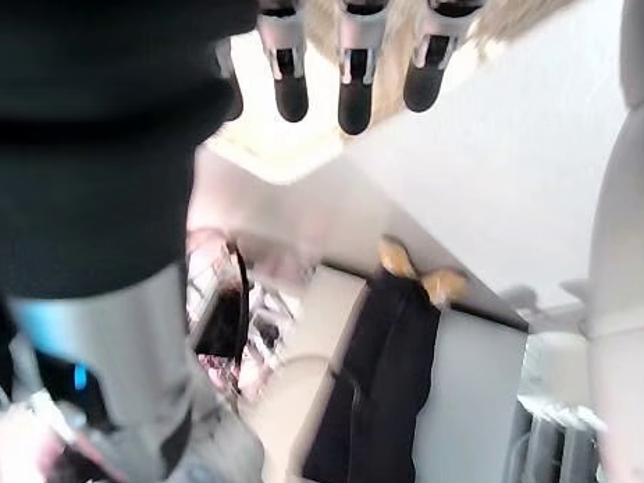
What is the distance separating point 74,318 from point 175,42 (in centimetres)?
5.7

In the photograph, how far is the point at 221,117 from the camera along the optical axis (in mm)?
64

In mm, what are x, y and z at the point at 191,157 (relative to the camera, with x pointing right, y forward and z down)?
(-20, 65, -13)

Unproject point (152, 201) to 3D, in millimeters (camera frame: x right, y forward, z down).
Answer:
(-26, 66, -6)

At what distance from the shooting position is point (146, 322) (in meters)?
0.09

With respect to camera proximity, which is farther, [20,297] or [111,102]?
[20,297]

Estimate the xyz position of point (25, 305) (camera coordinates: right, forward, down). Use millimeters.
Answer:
(-54, 78, 12)

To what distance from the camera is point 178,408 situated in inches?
4.88

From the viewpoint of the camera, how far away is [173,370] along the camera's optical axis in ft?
0.36

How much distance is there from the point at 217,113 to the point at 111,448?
101 millimetres

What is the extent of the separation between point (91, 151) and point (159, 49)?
1.5 cm

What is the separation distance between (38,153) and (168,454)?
0.11 m

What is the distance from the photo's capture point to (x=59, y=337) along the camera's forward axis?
8.5 centimetres

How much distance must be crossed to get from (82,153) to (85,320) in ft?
0.14

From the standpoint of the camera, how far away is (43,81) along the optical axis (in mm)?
45

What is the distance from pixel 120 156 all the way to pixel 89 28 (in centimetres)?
1.7

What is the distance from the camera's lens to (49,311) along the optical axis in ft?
0.26

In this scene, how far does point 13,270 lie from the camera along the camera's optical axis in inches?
2.76

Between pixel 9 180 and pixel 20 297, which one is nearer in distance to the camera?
pixel 9 180

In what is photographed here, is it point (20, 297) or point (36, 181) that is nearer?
point (36, 181)

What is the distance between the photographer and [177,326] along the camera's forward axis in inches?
3.96
